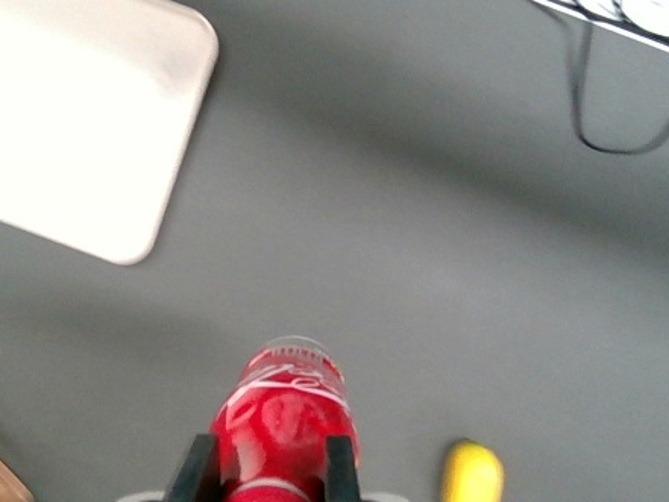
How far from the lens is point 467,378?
0.617m

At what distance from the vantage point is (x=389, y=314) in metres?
0.611

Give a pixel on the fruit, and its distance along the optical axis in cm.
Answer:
(472,476), 57.7 cm

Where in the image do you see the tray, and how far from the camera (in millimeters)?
[6, 114], 590 millimeters

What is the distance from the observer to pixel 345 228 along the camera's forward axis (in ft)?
1.987

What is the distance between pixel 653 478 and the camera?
0.628 metres

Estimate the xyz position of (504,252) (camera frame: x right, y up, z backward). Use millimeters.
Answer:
(174, -2, -611)

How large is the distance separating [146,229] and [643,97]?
523 mm

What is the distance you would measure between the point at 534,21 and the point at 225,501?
0.596 meters

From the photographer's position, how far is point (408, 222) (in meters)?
0.607

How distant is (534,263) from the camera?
613mm

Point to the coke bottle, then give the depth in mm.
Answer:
(276, 486), 128 mm

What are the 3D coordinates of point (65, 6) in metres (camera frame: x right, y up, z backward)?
(-0.275, 0.250, -0.586)

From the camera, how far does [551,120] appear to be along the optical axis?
0.606 metres

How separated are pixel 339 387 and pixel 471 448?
0.450 metres

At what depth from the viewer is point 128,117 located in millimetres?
593

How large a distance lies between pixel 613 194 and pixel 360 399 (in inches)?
13.15
